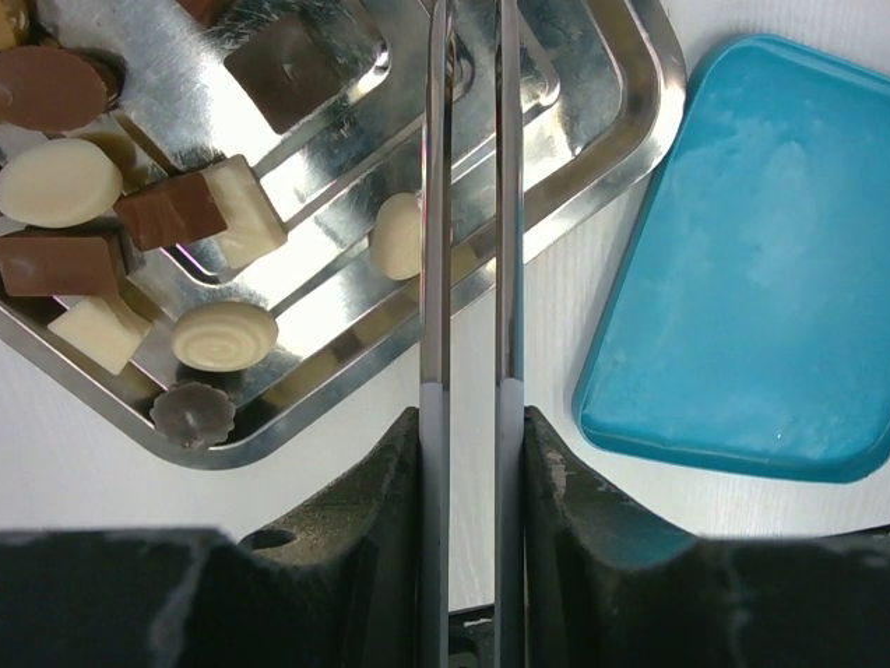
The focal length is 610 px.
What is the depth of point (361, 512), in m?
0.081
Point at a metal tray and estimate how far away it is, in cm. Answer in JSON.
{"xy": [600, 52], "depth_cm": 22.1}
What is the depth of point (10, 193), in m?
0.191
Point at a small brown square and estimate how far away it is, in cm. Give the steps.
Position in the image: (53, 262)
Endpoints: (57, 232), (57, 295)
Apparent size = 295 - 232 = 63 px
Physical size ≈ 2.2 cm
Depth = focal length · physical size / apparent size = 610 · 2.2 / 63 = 21.3 cm
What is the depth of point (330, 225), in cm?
23.0
